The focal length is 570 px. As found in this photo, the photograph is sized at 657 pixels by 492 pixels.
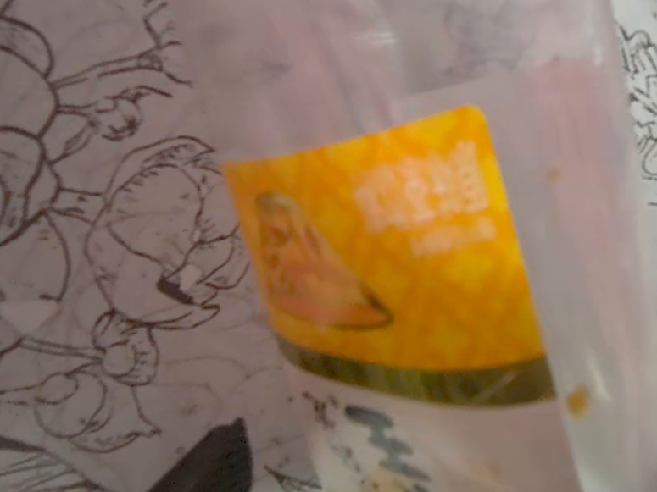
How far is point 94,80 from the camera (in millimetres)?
110

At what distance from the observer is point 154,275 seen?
118 mm

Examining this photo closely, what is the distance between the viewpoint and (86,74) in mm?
110

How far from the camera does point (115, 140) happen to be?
11.3 centimetres

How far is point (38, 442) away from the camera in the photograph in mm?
124

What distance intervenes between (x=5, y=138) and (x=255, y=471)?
7.3 cm

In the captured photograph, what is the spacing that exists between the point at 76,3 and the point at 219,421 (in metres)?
0.08

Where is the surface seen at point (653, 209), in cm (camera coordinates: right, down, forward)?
(7.3, -0.7, 11.8)

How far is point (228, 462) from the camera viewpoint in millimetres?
97

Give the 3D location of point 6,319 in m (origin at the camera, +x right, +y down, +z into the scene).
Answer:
(-0.053, 0.010, 0.119)

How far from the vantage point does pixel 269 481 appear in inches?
5.04

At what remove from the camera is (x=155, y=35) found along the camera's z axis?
10.9 centimetres

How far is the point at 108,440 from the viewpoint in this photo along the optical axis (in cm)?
12.5

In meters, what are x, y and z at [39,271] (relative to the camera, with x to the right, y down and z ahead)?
(-0.048, 0.003, 0.118)
